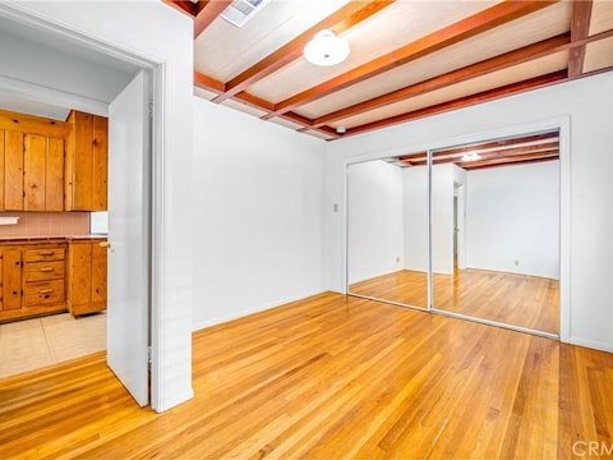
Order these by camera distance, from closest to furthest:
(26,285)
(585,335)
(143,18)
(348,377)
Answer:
(143,18) < (348,377) < (585,335) < (26,285)

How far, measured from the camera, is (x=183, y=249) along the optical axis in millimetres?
1920

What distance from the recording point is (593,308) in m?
2.63

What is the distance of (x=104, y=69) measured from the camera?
218cm

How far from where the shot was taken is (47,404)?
188cm

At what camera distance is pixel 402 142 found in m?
3.94

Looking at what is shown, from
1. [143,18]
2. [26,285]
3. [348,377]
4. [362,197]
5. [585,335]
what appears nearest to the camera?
[143,18]

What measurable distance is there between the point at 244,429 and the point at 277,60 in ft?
8.74

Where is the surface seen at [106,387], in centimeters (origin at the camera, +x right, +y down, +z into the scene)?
(-141, 111, 208)

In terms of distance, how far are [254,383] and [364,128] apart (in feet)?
12.0

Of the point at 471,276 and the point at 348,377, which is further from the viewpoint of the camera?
the point at 471,276

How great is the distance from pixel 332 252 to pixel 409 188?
109 inches

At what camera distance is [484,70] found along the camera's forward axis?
8.42 ft

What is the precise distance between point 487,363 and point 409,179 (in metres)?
4.68

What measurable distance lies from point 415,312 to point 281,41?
10.9 feet

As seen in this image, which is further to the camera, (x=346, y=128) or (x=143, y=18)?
(x=346, y=128)

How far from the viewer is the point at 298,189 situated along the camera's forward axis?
14.4ft

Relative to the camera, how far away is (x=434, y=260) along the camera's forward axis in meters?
6.21

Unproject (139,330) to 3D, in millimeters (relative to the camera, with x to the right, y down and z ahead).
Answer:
(-1070, 645, 1894)

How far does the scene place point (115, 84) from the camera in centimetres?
226

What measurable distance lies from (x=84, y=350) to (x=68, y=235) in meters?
2.33

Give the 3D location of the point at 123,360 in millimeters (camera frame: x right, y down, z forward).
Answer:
(-1319, 945, 2125)

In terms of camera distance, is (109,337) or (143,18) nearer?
(143,18)
